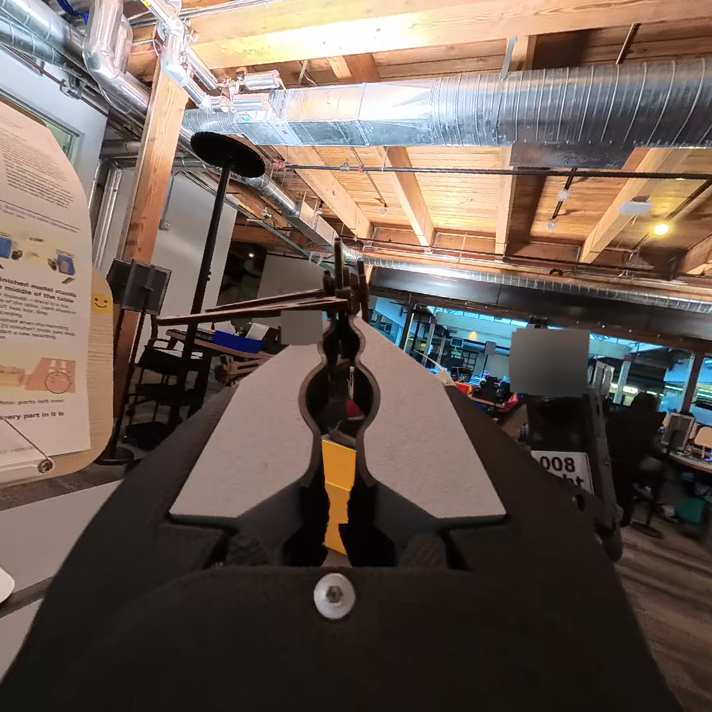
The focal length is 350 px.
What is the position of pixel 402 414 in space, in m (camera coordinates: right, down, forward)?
(0.011, 0.014, 0.087)

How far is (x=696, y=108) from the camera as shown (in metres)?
1.845

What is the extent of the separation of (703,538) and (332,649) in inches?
195.20

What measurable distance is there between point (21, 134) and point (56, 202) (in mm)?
96

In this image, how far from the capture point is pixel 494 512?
6.6cm

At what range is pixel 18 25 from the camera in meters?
2.328

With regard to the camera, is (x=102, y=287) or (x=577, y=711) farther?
(x=102, y=287)

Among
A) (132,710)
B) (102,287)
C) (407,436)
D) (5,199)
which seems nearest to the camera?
(132,710)

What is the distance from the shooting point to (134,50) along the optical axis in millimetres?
2692

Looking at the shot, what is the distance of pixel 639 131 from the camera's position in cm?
203.2

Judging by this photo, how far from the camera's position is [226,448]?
0.077 metres

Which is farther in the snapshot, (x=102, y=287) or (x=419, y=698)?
(x=102, y=287)

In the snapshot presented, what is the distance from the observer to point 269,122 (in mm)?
2756

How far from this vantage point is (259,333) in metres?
2.541

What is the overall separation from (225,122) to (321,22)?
122.7 centimetres

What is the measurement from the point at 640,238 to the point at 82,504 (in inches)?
247.50

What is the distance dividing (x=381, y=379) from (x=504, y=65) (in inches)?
110.71

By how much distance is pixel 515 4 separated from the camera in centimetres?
178.4

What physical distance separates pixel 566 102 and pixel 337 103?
1493 mm

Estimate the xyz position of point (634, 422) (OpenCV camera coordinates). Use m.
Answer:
(1.477, 0.355, 1.921)

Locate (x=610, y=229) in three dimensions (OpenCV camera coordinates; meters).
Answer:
(2.996, -1.498, 4.229)

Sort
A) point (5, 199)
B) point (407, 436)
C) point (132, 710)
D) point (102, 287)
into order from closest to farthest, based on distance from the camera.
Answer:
point (132, 710) → point (407, 436) → point (5, 199) → point (102, 287)

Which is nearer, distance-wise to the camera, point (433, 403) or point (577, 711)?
point (577, 711)
